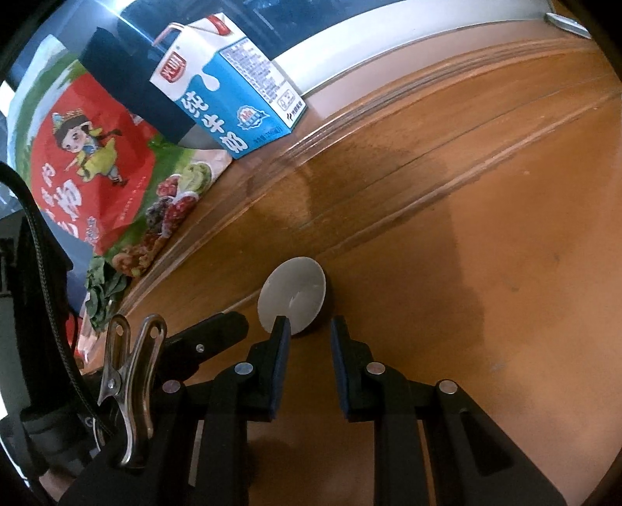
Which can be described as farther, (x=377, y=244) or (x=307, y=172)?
(x=377, y=244)

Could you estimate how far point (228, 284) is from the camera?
0.209 m

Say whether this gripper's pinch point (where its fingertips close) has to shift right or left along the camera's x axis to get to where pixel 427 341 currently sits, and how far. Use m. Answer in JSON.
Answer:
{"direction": "right", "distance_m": 0.068}

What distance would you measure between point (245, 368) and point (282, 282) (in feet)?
0.354

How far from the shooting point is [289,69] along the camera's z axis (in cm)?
16.0

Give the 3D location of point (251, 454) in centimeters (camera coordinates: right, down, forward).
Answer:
(-4.9, 16.0, 14.4)

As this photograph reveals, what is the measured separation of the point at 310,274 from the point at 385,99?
0.420ft

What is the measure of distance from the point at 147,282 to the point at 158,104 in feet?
0.567

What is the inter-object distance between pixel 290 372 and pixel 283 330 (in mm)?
85

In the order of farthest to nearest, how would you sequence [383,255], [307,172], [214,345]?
[383,255], [307,172], [214,345]

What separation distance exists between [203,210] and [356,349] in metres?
0.148

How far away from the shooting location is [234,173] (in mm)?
167

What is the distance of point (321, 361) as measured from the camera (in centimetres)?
15.8

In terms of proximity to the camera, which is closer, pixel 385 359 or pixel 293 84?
pixel 385 359

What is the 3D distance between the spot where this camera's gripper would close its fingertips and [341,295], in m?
0.053

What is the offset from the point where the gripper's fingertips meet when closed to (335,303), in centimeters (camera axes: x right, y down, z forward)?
(1.7, -0.4, 4.7)

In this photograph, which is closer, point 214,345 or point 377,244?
point 214,345

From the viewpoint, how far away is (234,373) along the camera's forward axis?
0.072 m

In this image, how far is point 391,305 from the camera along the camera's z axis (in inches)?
5.91

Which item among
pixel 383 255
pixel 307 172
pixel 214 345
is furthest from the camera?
pixel 383 255

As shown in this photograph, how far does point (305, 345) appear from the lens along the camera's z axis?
172 mm

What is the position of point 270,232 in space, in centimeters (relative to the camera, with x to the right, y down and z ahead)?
(-3.0, -2.1, 17.1)

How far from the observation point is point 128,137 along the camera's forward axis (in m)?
0.137

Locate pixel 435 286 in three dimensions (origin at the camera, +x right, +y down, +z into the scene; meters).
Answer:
(0.080, 0.017, 0.138)

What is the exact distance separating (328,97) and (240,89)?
0.215ft

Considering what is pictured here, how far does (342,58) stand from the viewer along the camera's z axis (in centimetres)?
15.7

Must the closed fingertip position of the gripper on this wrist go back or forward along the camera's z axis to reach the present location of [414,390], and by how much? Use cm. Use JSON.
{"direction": "back", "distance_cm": 6.2}
